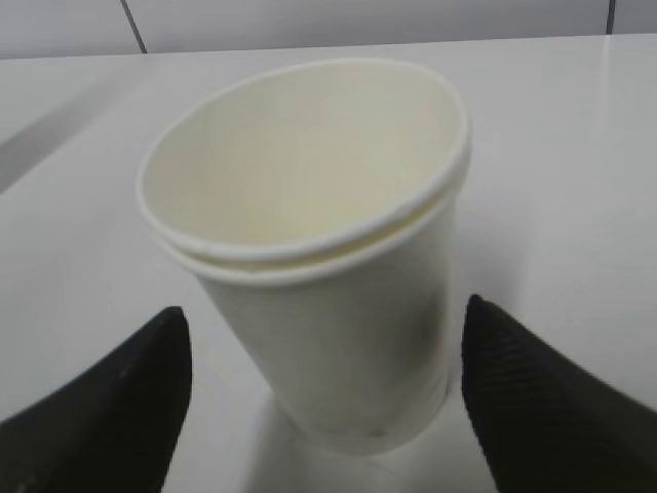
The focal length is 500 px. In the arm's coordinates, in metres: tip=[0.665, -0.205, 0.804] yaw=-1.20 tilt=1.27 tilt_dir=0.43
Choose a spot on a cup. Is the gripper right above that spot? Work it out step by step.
Cup: pixel (304, 189)
Where the gripper would land: (353, 425)
Gap right in the image ≈ -0.004 m
Gap up in the image ≈ 0.043 m
Image right, in the arm's axes = (cos(yaw), sin(yaw)) = (cos(-1.20), sin(-1.20)) = (0.362, -0.932)
Image up, in the arm's axes = (-sin(yaw), cos(yaw)) = (0.932, 0.362)
Move = gap right × image right + gap up × image up = -0.004 × (0.362, -0.932) + 0.043 × (0.932, 0.362) = (0.039, 0.019) m
Target = tip + move = (0.665, -0.205) + (0.039, 0.019) = (0.704, -0.186) m
Distance to move = √(0.039² + 0.019²) = 0.043 m
Lined up (within 0.02 m)? 0.043 ≥ 0.02, so no
